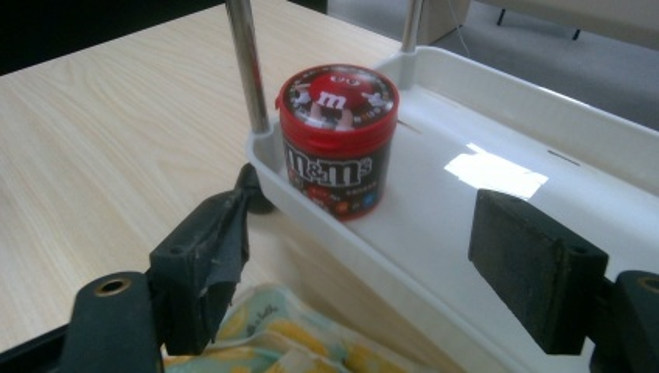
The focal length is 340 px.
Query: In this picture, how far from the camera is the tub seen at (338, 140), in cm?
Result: 17 cm
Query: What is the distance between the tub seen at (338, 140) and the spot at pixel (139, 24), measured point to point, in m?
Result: 0.63 m
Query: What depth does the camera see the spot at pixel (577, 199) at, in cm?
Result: 24 cm
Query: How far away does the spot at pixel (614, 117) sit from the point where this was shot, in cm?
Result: 24 cm
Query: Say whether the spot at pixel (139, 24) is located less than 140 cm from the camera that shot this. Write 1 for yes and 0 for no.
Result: 1
